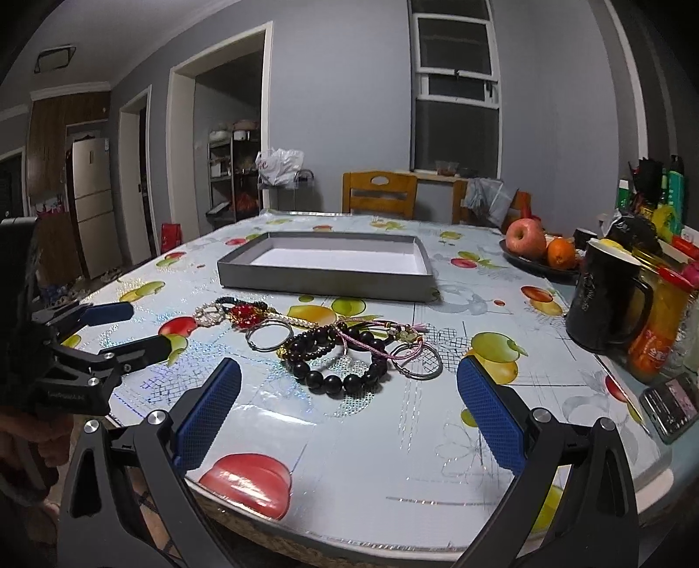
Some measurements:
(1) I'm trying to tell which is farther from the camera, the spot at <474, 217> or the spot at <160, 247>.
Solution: spot at <160, 247>
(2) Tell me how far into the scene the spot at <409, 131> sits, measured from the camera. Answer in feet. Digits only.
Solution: 4.2
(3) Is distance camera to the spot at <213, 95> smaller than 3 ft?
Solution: nope
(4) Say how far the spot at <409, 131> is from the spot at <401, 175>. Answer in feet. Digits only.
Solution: 1.0
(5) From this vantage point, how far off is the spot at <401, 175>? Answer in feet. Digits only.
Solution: 4.3
